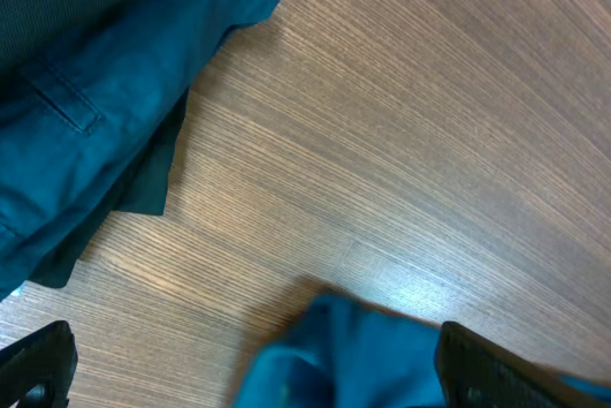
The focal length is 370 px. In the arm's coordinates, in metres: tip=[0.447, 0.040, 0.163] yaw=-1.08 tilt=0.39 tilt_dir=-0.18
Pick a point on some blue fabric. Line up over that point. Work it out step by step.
Blue fabric: at (348, 367)
Going straight down, the gripper lands at: (194, 219)
Offset right in the image ≈ 0.120 m
Offset up in the image ≈ -0.124 m
Image right, in the arm's axes = (cos(yaw), sin(yaw)) = (cos(-1.08), sin(-1.08)) = (0.471, -0.882)
Image up, in the arm's axes = (-sin(yaw), cos(yaw)) = (0.882, 0.471)
Move = offset right × image right + offset up × image up = 0.120 × (0.471, -0.882) + (-0.124) × (0.882, 0.471) = (-0.053, -0.164) m
Target = tip + move = (0.447, 0.040) + (-0.053, -0.164) = (0.394, -0.124) m
Distance to move = √((-0.053)² + (-0.164)²) = 0.172 m
Lined up already (within 0.02 m)? 0.172 ≥ 0.02, so no
